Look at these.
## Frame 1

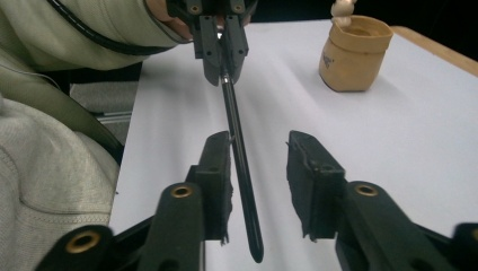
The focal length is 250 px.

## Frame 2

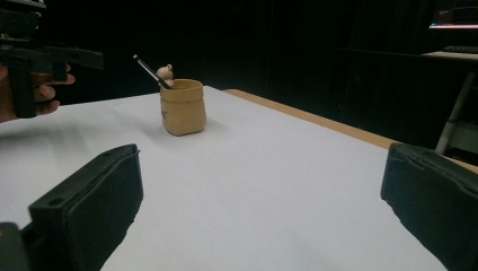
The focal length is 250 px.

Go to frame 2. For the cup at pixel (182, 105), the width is 2.7 inches.
